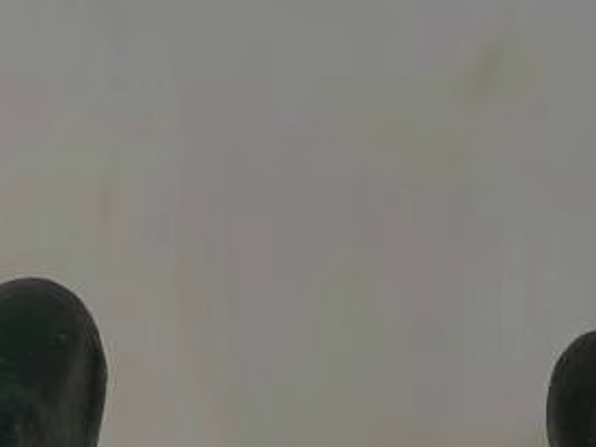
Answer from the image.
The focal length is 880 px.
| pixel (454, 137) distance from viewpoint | 0.274 m |
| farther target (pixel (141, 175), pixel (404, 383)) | Pixel (404, 383) |
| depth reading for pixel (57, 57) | 0.244 m |
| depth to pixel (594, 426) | 0.093 m |
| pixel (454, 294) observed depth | 0.319 m |
